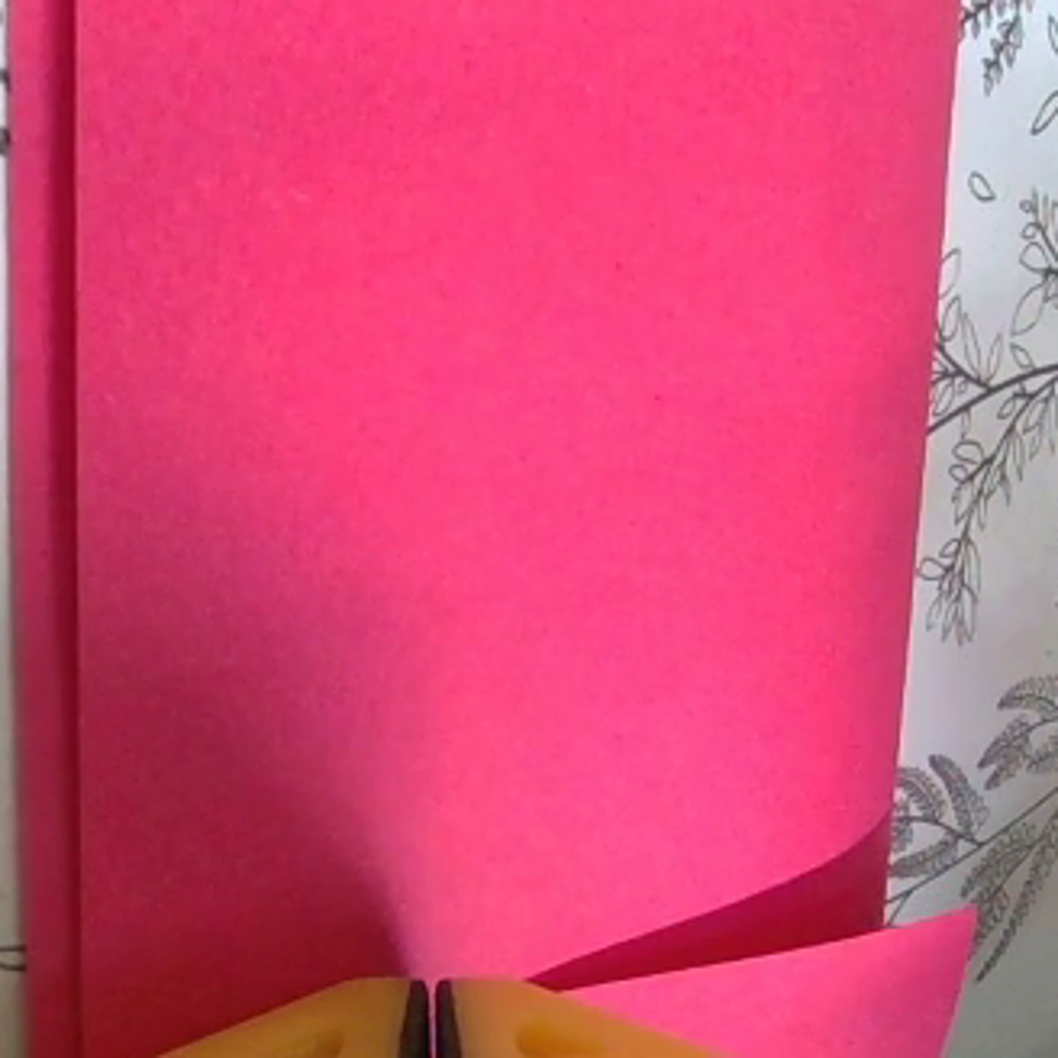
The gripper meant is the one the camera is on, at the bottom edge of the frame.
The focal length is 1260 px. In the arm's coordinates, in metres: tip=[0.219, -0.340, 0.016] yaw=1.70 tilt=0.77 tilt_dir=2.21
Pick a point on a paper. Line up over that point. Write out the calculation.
Paper: pixel (514, 133)
Where the gripper would land: (415, 1020)
Error right in the picture ≈ 0.008 m
Error up in the picture ≈ 0.066 m
Picture right, in the arm's axes = (cos(yaw), sin(yaw)) = (cos(1.70), sin(1.70)) = (-0.129, 0.992)
Picture up, in the arm's axes = (-sin(yaw), cos(yaw)) = (-0.992, -0.129)
Move = error right × picture right + error up × picture up = 0.008 × (-0.129, 0.992) + 0.066 × (-0.992, -0.129) = (-0.067, -0.001) m
Target = tip + move = (0.219, -0.340) + (-0.067, -0.001) = (0.152, -0.341) m
Distance to move = √((-0.067)² + (-0.001)²) = 0.067 m
Lined up to begin with (within 0.02 m)? 0.067 ≥ 0.02, so no
